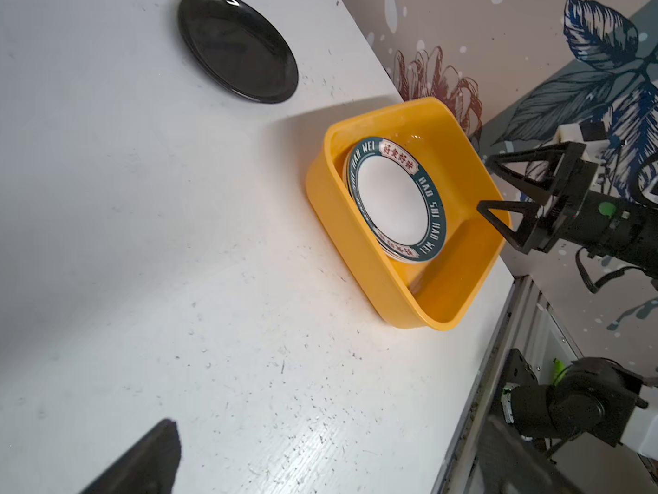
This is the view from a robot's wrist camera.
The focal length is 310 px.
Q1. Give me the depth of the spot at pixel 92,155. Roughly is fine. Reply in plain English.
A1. It's about 26 centimeters away.

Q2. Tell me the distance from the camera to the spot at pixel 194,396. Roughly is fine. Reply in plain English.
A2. About 24 centimeters from the camera.

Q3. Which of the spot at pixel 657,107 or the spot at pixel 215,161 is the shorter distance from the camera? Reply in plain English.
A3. That would be the spot at pixel 215,161.

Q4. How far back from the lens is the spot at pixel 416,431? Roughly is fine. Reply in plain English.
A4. About 35 centimeters from the camera.

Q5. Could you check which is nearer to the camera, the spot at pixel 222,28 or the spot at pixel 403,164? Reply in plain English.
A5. The spot at pixel 222,28, it seems.

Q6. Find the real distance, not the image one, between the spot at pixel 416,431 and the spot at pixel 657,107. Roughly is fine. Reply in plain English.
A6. The distance is about 55 centimeters.

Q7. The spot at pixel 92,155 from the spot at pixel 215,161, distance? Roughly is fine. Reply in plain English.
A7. Roughly 10 centimeters.

